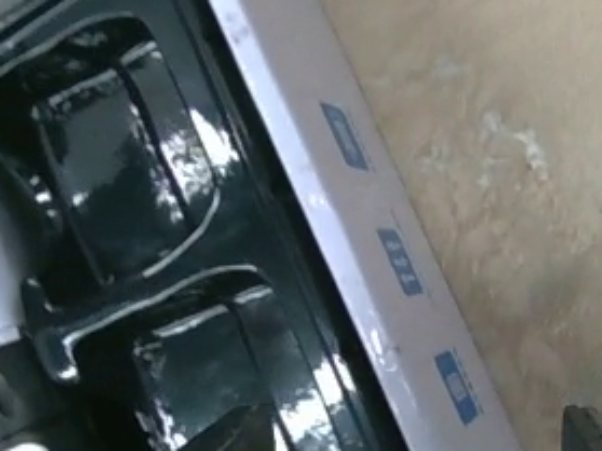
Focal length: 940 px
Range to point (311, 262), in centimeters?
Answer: 18.5 cm
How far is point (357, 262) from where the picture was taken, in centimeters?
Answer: 17.7 cm
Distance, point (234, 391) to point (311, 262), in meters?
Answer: 0.033 m
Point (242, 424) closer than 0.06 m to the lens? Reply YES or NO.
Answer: NO
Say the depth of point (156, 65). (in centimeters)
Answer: 20.2 cm
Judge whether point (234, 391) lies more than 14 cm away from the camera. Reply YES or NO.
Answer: YES
